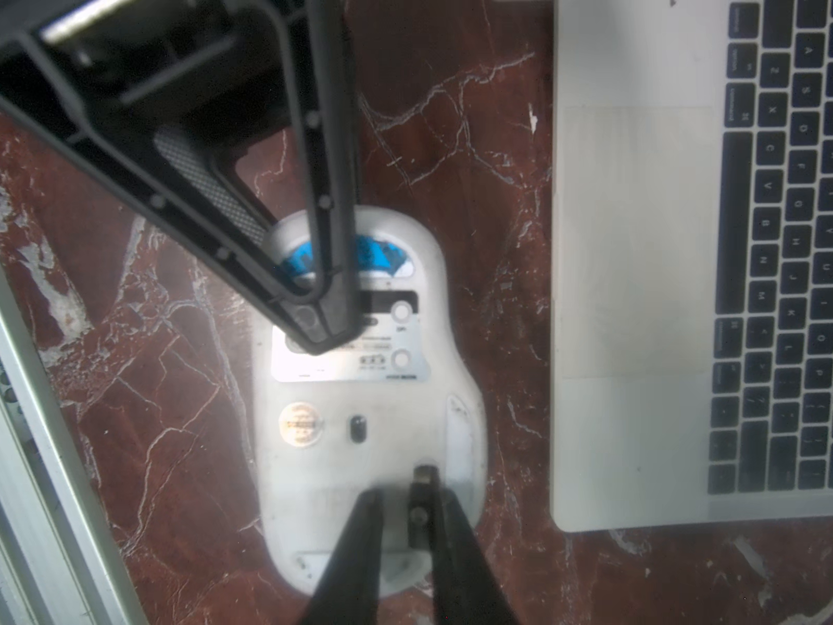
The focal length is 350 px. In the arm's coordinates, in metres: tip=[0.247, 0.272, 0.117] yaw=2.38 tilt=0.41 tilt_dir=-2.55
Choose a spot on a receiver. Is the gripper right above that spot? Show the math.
Receiver: at (424, 488)
Where the gripper would land: (406, 507)
Error right in the picture ≈ 0.004 m
Error up in the picture ≈ 0.006 m
Picture right, in the arm's axes = (cos(yaw), sin(yaw)) = (cos(2.38), sin(2.38)) = (-0.724, 0.690)
Picture up, in the arm's axes = (-sin(yaw), cos(yaw)) = (-0.690, -0.724)
Move = error right × picture right + error up × picture up = 0.004 × (-0.724, 0.690) + 0.006 × (-0.690, -0.724) = (-0.007, -0.002) m
Goal = tip + move = (0.247, 0.272) + (-0.007, -0.002) = (0.240, 0.270) m
Distance to move = √((-0.007)² + (-0.002)²) = 0.007 m
Lined up (within 0.02 m)? 0.007 < 0.02, so yes
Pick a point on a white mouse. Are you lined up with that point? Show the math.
White mouse: at (366, 412)
Where the gripper would land: (406, 507)
Error right in the picture ≈ -0.011 m
Error up in the picture ≈ 0.025 m
Picture right, in the arm's axes = (cos(yaw), sin(yaw)) = (cos(2.38), sin(2.38)) = (-0.724, 0.690)
Picture up, in the arm's axes = (-sin(yaw), cos(yaw)) = (-0.690, -0.724)
Move = error right × picture right + error up × picture up = -0.011 × (-0.724, 0.690) + 0.025 × (-0.690, -0.724) = (-0.009, -0.026) m
Goal = tip + move = (0.247, 0.272) + (-0.009, -0.026) = (0.238, 0.246) m
Distance to move = √((-0.009)² + (-0.026)²) = 0.028 m
Lined up (within 0.02 m)? 0.028 ≥ 0.02, so no
